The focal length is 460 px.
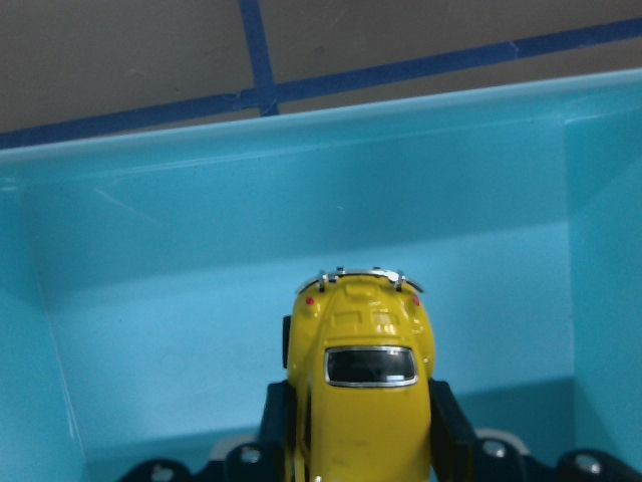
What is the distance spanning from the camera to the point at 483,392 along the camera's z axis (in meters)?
0.281

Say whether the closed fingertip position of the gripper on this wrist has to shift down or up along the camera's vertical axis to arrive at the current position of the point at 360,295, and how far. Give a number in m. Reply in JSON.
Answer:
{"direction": "up", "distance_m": 0.043}

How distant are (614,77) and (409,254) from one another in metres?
0.134

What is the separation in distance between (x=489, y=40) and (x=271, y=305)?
188 millimetres

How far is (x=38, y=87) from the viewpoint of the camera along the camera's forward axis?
0.241m

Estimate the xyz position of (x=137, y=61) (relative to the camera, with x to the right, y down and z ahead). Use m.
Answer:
(-0.099, -0.092, 0.242)

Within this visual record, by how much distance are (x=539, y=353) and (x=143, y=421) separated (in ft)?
0.785

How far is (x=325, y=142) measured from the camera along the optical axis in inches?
9.81

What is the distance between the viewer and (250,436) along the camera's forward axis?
0.122 meters

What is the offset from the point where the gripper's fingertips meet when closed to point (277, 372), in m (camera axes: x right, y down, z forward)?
(-0.040, 0.018, 0.112)

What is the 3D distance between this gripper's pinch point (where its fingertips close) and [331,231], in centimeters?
11.8

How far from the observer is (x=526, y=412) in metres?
0.285

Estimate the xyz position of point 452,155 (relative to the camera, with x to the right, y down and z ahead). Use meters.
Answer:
(0.069, -0.045, 0.255)

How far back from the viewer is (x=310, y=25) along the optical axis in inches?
9.60

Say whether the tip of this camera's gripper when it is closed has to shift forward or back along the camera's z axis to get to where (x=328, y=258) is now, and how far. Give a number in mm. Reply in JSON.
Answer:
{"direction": "forward", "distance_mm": 102}

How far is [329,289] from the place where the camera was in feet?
0.468

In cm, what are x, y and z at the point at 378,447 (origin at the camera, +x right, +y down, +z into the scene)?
(1.4, 5.6, 12.5)

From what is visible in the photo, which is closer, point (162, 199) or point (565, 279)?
point (162, 199)

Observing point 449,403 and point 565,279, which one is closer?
point 449,403

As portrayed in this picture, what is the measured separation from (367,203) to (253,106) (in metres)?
0.081

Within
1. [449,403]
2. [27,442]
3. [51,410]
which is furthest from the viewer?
[51,410]

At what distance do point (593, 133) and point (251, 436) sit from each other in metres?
0.221

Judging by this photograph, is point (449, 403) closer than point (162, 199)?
Yes

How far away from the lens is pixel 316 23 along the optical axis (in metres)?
0.244

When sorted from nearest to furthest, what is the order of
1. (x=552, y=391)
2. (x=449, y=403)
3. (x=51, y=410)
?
(x=449, y=403), (x=51, y=410), (x=552, y=391)

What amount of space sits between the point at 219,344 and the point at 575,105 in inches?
9.04

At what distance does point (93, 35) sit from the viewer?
0.239m
